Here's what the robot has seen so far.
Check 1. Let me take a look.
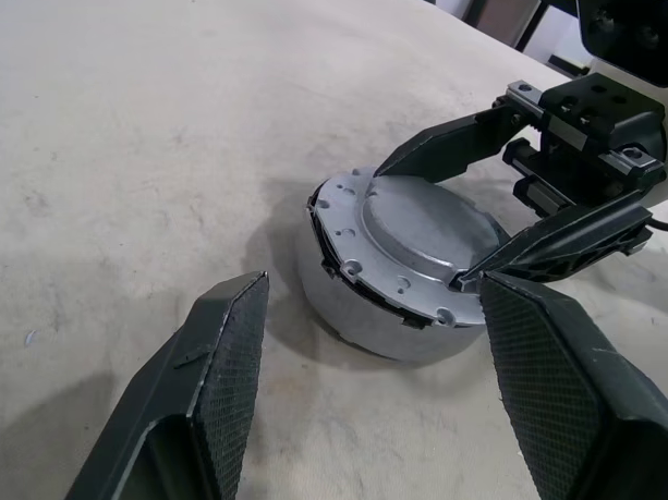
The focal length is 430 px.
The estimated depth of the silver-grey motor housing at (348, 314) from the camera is 15.1 cm.
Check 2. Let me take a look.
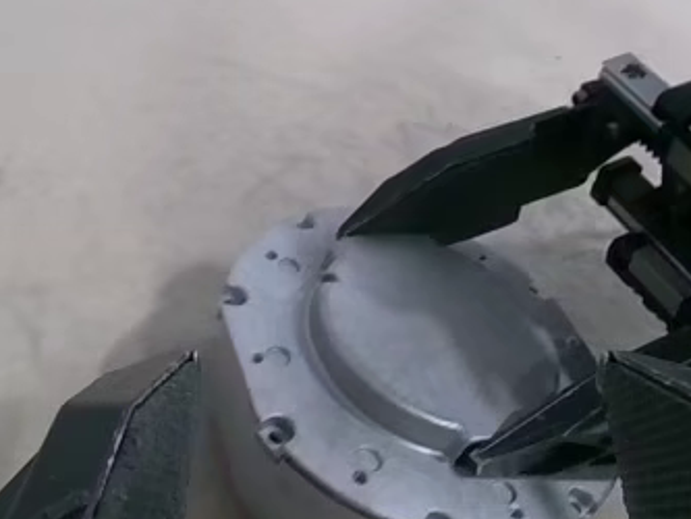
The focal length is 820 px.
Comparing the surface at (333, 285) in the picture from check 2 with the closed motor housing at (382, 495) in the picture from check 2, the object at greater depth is the surface at (333, 285) in the picture from check 2.
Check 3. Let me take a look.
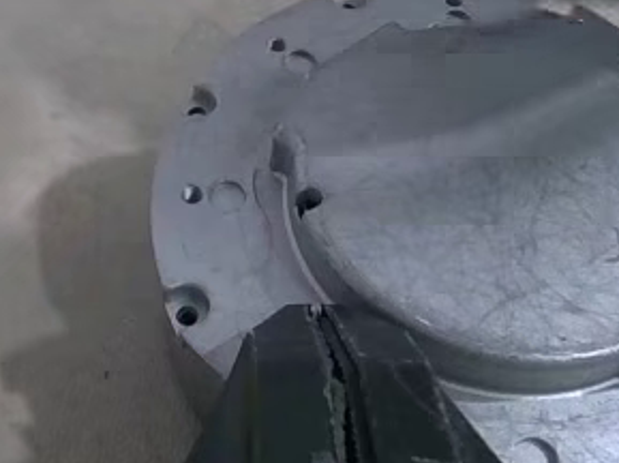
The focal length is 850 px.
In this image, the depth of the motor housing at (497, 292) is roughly 10.4 cm.
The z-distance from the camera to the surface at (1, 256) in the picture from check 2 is 19.9 cm.
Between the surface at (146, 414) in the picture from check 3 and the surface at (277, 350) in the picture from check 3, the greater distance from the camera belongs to the surface at (146, 414) in the picture from check 3.
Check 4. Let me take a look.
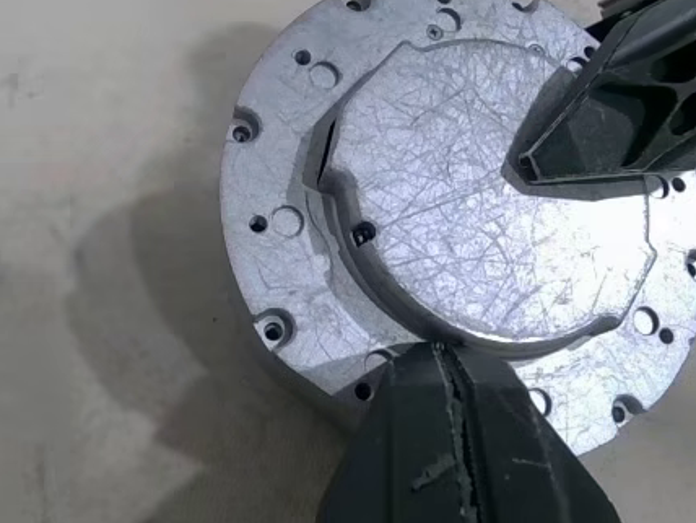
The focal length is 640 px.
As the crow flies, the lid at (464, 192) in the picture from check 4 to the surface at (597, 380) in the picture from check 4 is 3.9 cm.
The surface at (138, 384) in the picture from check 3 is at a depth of 12.6 cm.
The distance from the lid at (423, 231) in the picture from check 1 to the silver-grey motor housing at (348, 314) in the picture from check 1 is 4.2 cm.
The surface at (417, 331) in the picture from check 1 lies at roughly 14.3 cm from the camera.
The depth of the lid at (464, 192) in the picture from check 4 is 10.8 cm.
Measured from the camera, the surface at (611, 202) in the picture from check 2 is 20.2 cm away.
